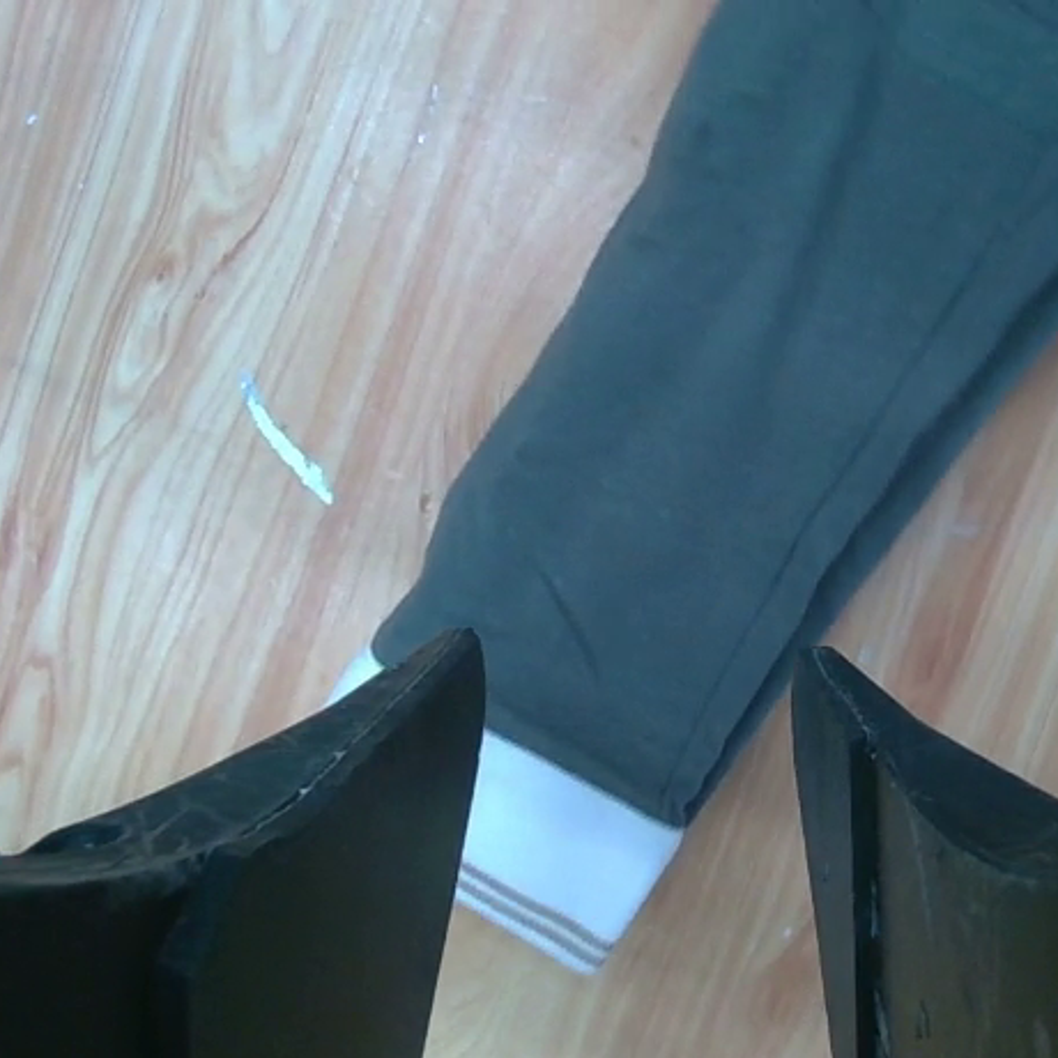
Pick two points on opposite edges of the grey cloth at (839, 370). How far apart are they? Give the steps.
Actual size ≈ 8.6 cm
Edge pixels: (628, 208), (954, 459)
Apparent size = √((954 - 628)² + (459 - 208)²) = 411 px
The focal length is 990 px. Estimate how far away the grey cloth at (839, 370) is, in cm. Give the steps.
Distance = focal length · actual size / apparent size = 990 · 8.6 / 411 = 20.7 cm
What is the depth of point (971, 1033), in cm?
6.1
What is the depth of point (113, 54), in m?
0.210
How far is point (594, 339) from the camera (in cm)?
20.4
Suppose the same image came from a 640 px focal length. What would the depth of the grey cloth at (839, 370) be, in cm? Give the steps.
Distance = focal length · actual size / apparent size = 640 · 8.6 / 411 = 13.4 cm
